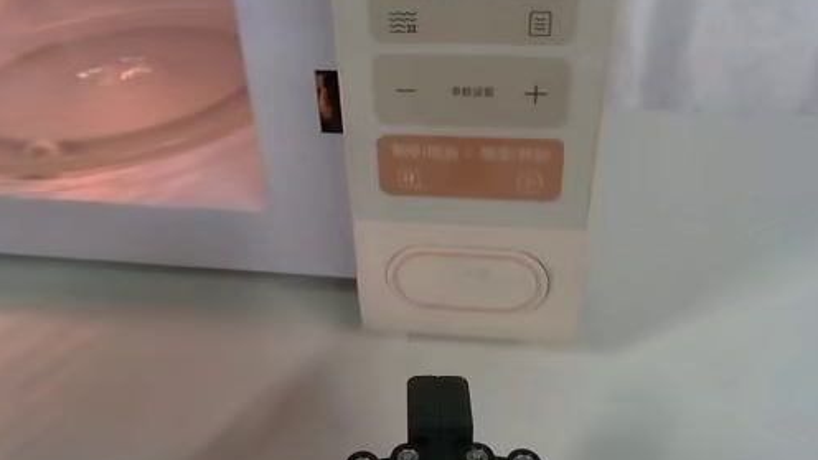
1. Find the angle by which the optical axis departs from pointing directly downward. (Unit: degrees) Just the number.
53
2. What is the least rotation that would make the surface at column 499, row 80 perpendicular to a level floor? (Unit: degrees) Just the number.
1
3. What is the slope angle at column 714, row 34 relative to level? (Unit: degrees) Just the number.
89
